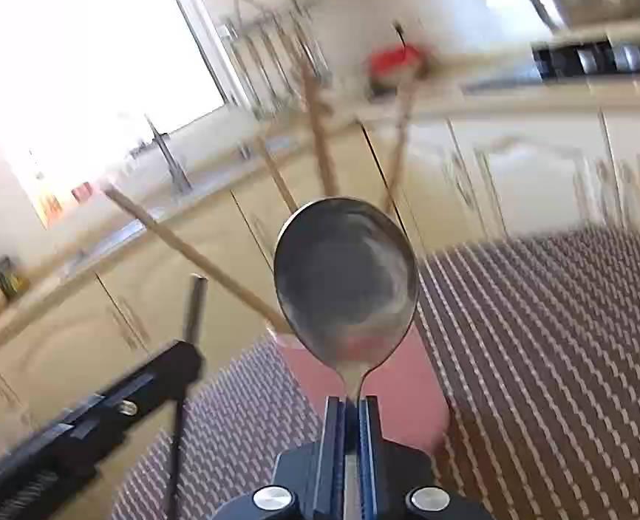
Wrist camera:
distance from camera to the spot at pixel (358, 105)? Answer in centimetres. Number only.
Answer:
158.7
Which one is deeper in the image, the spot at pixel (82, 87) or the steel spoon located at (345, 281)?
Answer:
spot at pixel (82, 87)
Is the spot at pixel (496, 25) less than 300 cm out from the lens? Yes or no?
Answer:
Yes.
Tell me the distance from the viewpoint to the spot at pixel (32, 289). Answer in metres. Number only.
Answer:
1.325
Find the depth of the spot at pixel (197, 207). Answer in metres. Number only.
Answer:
1.193
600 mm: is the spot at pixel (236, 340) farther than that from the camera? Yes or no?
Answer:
Yes.
